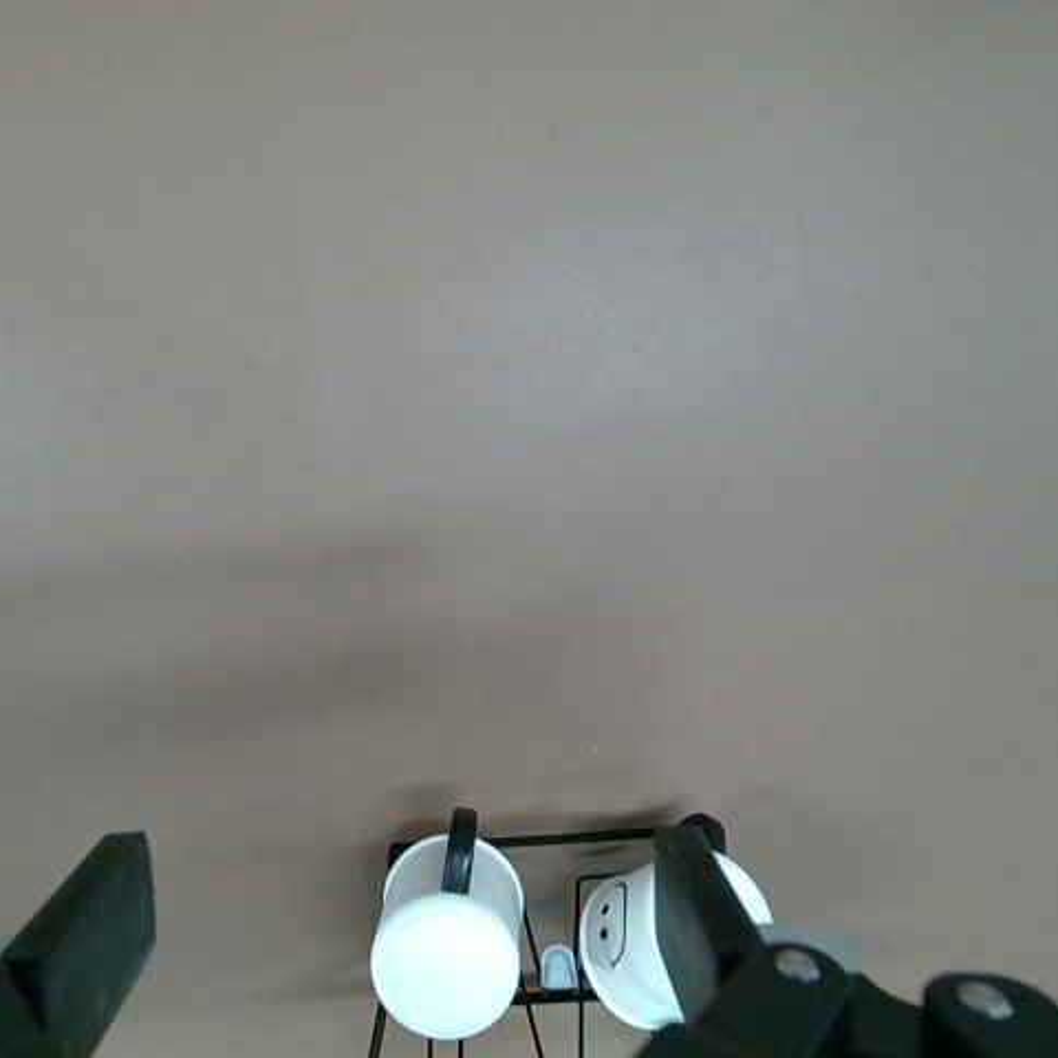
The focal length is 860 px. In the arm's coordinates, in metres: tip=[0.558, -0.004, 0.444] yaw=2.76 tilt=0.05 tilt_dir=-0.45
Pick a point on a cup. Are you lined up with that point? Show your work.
Cup: pixel (444, 964)
Going straight down, the gripper lands at: (472, 545)
Offset right in the picture ≈ -0.015 m
Offset up in the picture ≈ -0.228 m
Picture right, in the arm's axes = (cos(yaw), sin(yaw)) = (cos(2.76), sin(2.76)) = (-0.928, 0.372)
Picture up, in the arm's axes = (-sin(yaw), cos(yaw)) = (-0.372, -0.928)
Move = offset right × picture right + offset up × picture up = -0.015 × (-0.928, 0.372) + (-0.228) × (-0.372, -0.928) = (0.099, 0.206) m
New position = tip + move = (0.558, -0.004) + (0.099, 0.206) = (0.657, 0.202) m
Distance to move = √(0.099² + 0.206²) = 0.229 m
Lined up (within 0.02 m)? 0.229 ≥ 0.02, so no
